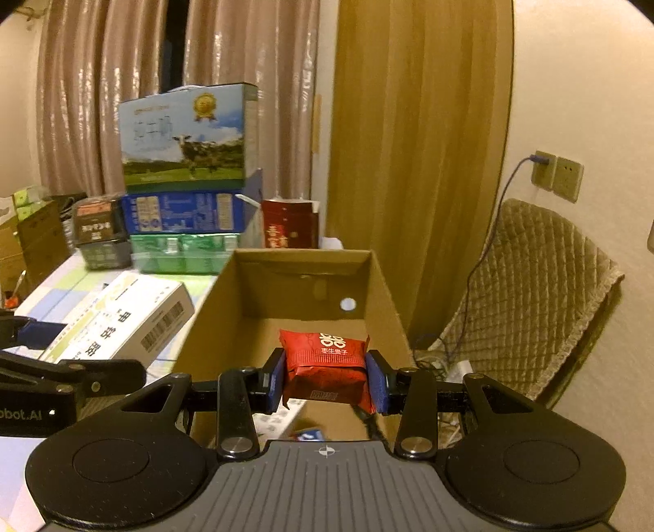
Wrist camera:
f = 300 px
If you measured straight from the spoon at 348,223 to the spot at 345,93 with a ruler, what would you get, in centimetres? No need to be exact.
no spoon visible

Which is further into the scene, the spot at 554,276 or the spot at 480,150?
the spot at 480,150

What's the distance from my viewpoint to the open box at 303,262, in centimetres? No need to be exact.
around 44 cm

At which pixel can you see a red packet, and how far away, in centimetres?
325,360, 13 cm

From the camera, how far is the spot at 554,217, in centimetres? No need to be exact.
around 50 cm

